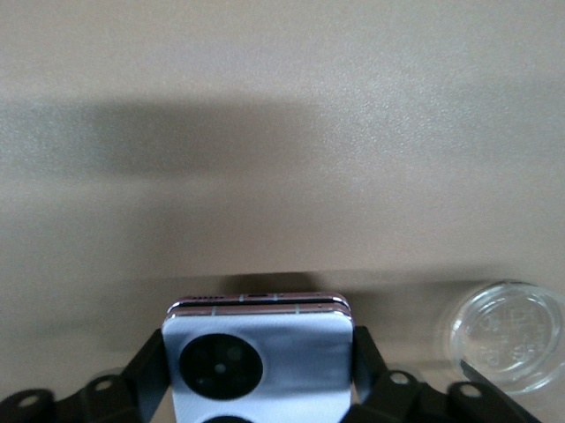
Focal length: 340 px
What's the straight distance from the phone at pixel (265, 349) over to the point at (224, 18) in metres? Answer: 0.132 m
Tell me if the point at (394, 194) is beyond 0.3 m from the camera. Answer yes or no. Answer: No
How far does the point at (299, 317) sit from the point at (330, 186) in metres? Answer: 0.059 m
